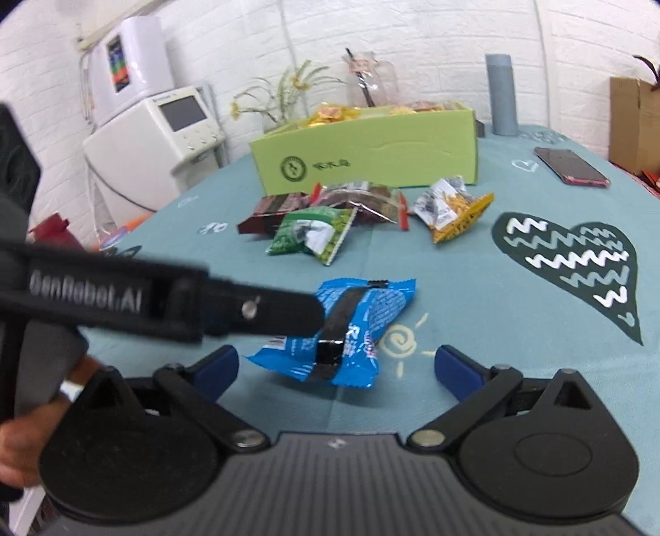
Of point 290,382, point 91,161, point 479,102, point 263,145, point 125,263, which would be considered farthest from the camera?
point 91,161

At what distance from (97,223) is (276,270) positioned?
1.09 m

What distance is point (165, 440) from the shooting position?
48mm

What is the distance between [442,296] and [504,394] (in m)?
0.13

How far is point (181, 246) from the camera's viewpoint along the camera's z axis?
360 mm

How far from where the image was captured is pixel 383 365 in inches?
6.34

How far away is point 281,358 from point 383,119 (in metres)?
0.28

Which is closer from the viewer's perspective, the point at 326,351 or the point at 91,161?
the point at 326,351

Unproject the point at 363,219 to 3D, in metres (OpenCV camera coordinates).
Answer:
(0.021, -0.051, 0.287)

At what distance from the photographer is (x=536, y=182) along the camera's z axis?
12.40 inches

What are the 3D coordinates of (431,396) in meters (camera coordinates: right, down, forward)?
(0.045, 0.061, 0.139)

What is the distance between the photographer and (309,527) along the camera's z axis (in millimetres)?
34

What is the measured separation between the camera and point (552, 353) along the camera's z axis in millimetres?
137

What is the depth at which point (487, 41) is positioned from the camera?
538mm

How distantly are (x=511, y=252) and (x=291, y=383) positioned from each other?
18.9 cm

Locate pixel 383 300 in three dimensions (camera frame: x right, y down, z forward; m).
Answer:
(0.023, 0.015, 0.167)

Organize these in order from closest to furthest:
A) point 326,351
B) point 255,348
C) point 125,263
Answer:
point 125,263, point 326,351, point 255,348

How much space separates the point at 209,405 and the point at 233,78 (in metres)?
0.96

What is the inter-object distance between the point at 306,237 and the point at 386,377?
0.14m

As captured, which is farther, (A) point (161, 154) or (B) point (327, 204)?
(A) point (161, 154)

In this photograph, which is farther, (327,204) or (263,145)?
(263,145)

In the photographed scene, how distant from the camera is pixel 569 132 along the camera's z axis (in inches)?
23.72

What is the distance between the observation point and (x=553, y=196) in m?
0.28
